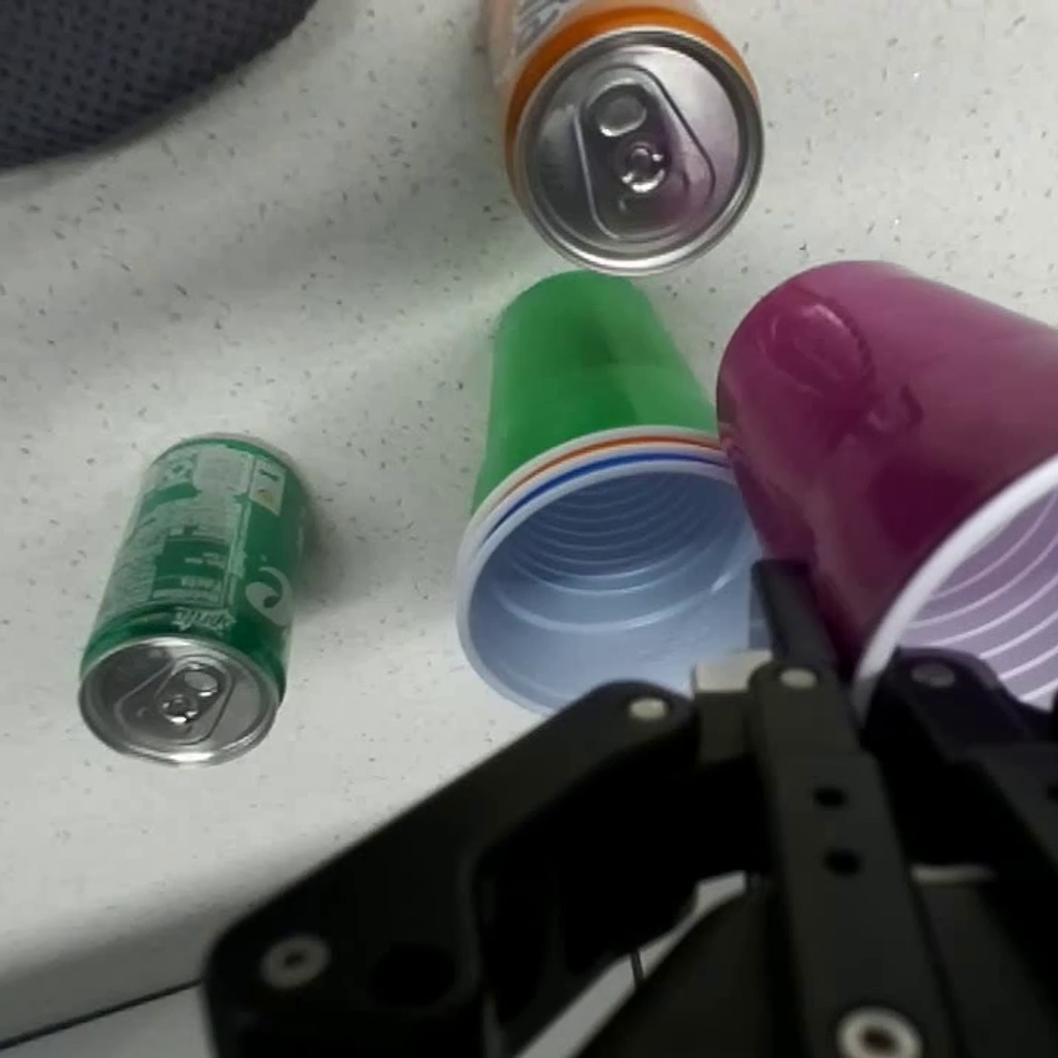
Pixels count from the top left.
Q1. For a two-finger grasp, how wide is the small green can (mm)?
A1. 53

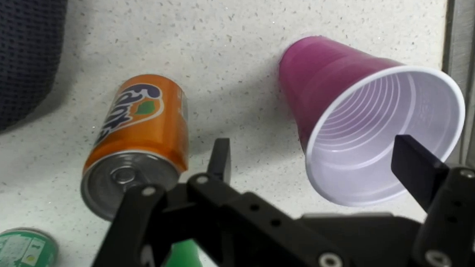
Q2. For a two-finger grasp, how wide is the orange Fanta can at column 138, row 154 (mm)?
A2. 56

